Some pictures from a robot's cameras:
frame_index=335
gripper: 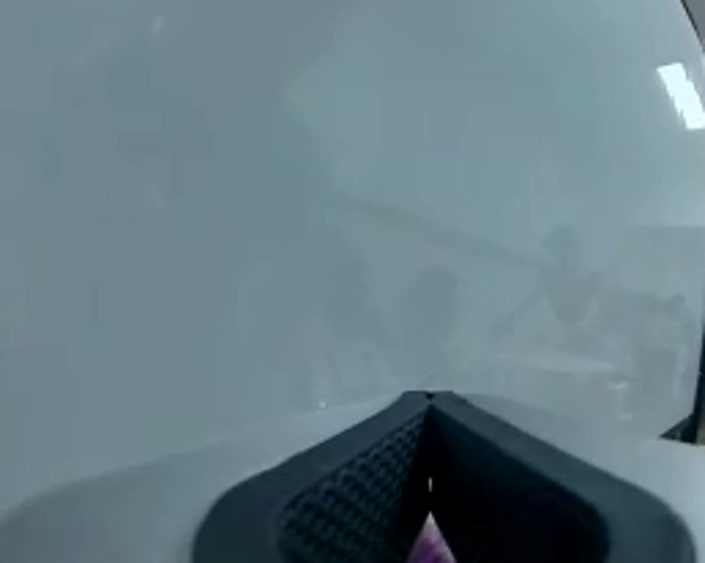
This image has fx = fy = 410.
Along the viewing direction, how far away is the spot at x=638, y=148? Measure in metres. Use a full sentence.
In camera coordinates, the spot at x=638, y=148 has a depth of 0.415 m.
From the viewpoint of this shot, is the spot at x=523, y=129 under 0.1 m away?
No.
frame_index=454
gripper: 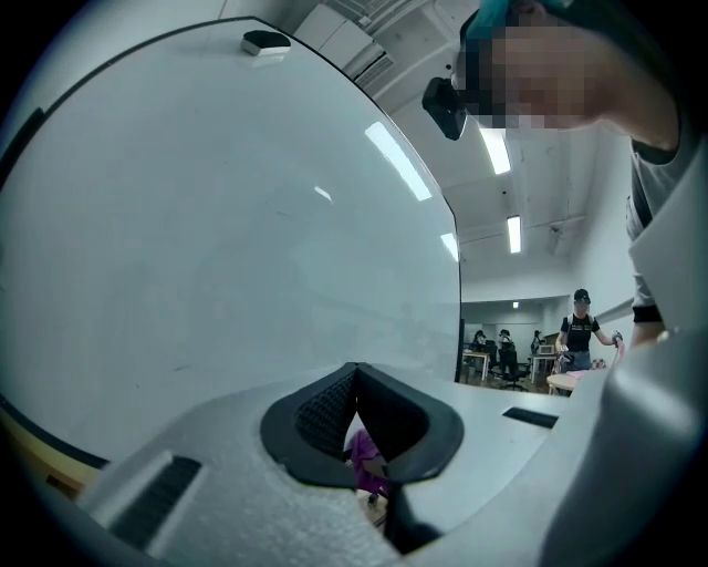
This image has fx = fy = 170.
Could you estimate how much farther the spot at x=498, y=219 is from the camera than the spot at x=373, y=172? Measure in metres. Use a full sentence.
The spot at x=498, y=219 is more remote from the camera than the spot at x=373, y=172 by 2.333 m.
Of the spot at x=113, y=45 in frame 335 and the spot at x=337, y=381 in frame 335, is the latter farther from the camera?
Yes.
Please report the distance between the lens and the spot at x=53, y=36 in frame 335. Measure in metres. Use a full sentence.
The image puts the spot at x=53, y=36 in frame 335 at a depth of 0.123 m.
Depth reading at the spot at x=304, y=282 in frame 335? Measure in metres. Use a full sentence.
The camera sees the spot at x=304, y=282 in frame 335 at a depth of 0.196 m.
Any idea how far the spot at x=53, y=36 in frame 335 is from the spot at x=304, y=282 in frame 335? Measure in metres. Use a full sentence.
In the real scene, the spot at x=53, y=36 in frame 335 and the spot at x=304, y=282 in frame 335 are separated by 0.145 m, point to point.
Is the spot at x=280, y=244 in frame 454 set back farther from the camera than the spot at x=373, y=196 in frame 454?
No.
